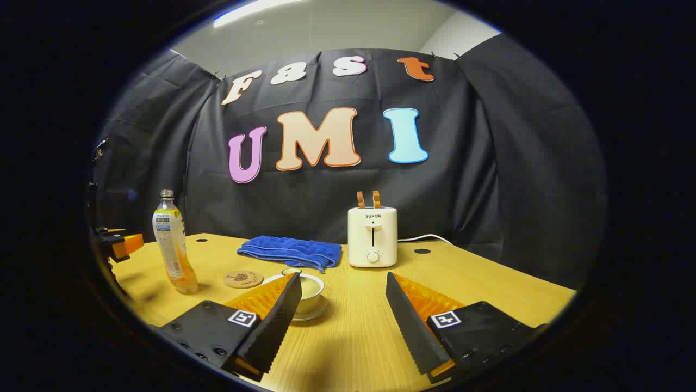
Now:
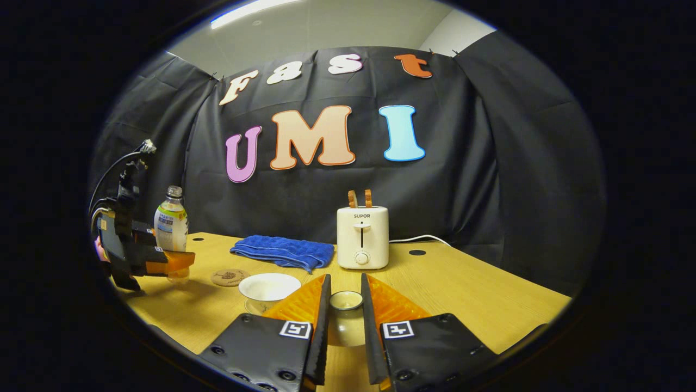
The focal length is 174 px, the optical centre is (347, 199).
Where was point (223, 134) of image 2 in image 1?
[225, 134]
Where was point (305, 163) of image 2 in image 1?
[311, 164]
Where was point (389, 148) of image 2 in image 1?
[393, 151]
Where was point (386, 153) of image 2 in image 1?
[390, 155]
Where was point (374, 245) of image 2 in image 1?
[384, 244]
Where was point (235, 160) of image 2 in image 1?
[239, 160]
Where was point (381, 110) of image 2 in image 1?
[386, 112]
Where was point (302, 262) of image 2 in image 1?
[314, 262]
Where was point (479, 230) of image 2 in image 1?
[480, 230]
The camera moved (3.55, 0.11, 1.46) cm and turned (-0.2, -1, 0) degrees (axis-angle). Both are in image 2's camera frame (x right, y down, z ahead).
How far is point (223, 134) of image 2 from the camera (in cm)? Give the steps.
Match in image 1: (225, 134)
Lens distortion: too large to triangulate
Depth ≈ 80.3 cm
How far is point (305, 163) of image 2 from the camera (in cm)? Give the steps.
Match in image 1: (311, 164)
Lens distortion: too large to triangulate
Depth ≈ 72.2 cm
